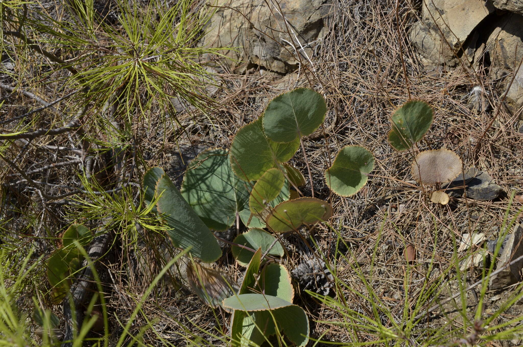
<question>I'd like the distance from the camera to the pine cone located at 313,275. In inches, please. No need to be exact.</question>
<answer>Approx. 27 inches</answer>
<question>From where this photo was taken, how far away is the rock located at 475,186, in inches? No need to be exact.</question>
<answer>Approx. 27 inches</answer>
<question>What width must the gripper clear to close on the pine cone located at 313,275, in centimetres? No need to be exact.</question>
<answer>Approx. 6 centimetres</answer>
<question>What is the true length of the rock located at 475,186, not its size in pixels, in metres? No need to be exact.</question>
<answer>Approx. 0.09 metres</answer>
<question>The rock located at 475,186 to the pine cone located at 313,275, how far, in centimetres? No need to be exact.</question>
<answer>Approx. 28 centimetres</answer>
